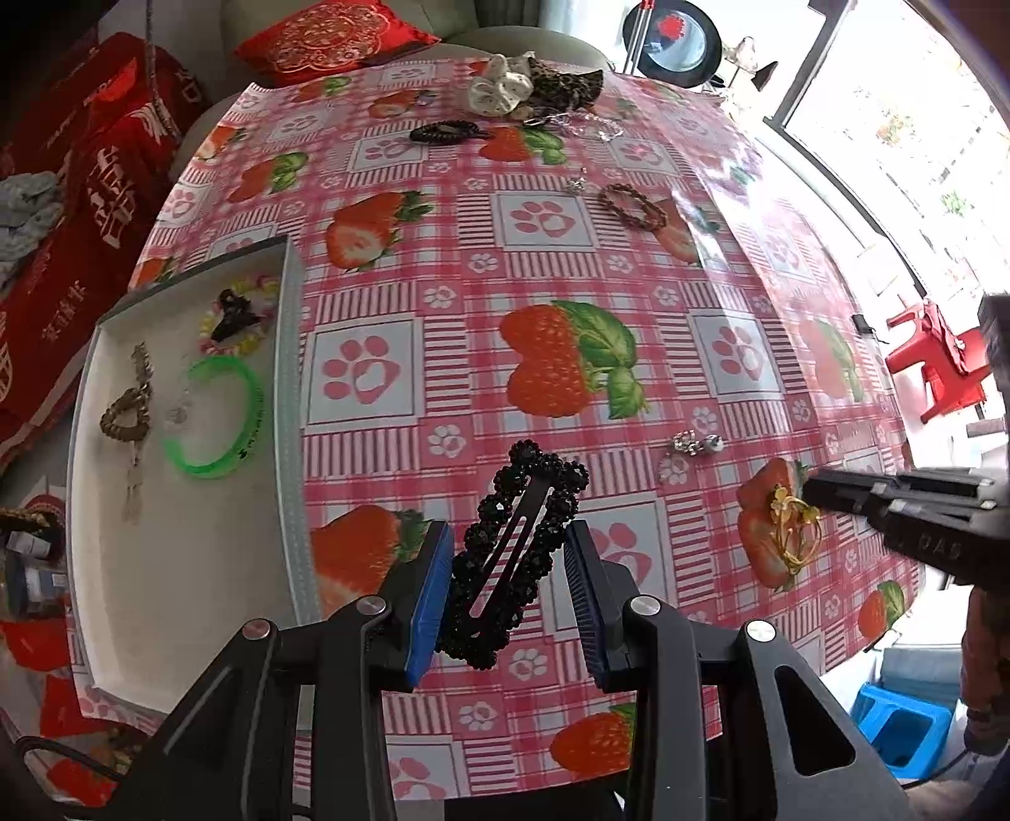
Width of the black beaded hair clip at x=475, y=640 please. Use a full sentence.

Side to side, the width of the black beaded hair clip at x=475, y=640 is about 2.8 centimetres.

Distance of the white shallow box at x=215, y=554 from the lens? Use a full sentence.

From the lens, the white shallow box at x=215, y=554 is about 17.0 centimetres away.

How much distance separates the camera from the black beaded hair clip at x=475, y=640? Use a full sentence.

The black beaded hair clip at x=475, y=640 appears at a camera distance of 11.4 centimetres.

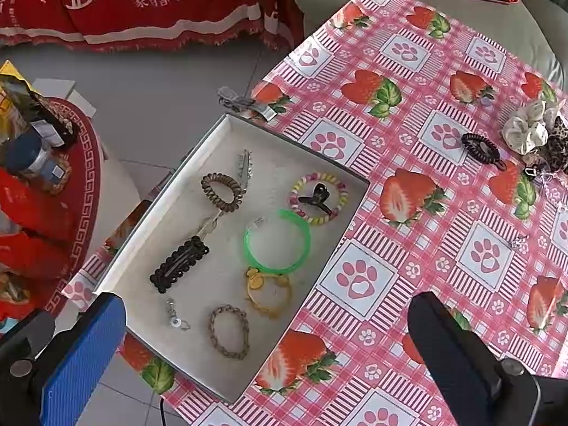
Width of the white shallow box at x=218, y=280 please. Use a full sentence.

Side to side, the width of the white shallow box at x=218, y=280 is about 21.3 centimetres.

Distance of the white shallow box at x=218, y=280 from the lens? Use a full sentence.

From the lens, the white shallow box at x=218, y=280 is about 37.9 centimetres away.

